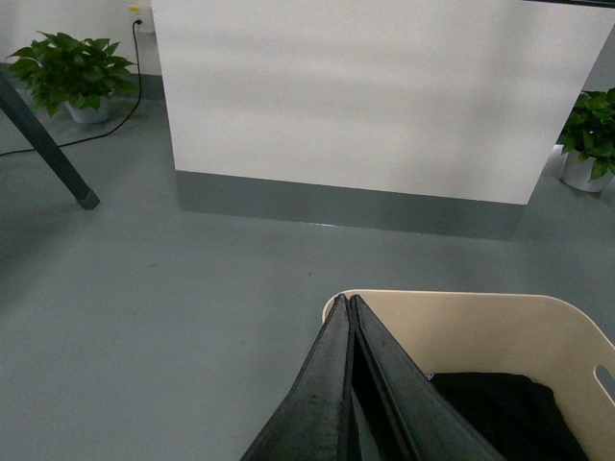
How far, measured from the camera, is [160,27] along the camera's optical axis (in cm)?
76.7

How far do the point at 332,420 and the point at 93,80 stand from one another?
5.002ft

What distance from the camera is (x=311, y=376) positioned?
0.069 meters

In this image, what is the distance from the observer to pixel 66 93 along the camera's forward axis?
1.303 meters

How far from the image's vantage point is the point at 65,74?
4.273ft

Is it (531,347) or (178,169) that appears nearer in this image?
(531,347)

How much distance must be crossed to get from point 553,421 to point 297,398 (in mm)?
619

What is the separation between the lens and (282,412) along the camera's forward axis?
0.062 meters

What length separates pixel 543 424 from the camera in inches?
20.68

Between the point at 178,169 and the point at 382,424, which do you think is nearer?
the point at 382,424

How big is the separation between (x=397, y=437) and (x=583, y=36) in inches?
37.24

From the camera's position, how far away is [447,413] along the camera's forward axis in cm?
6.3

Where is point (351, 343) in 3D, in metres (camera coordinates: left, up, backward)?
(-0.009, -0.022, -0.079)

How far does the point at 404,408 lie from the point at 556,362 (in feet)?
2.041

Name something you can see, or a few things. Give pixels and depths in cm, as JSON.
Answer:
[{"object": "bin we see dark clothing", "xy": [509, 413], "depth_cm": 54.7}]

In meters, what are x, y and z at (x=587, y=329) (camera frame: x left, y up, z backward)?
(-0.373, -0.125, -0.505)

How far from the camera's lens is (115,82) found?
138.7cm
